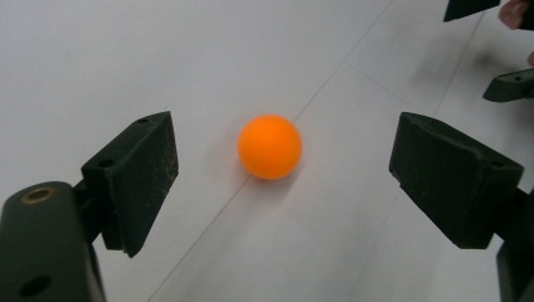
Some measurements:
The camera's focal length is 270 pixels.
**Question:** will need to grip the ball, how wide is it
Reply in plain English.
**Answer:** The ball: about 0.038 meters.

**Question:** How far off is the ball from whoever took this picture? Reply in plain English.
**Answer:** I'd estimate 0.154 meters.

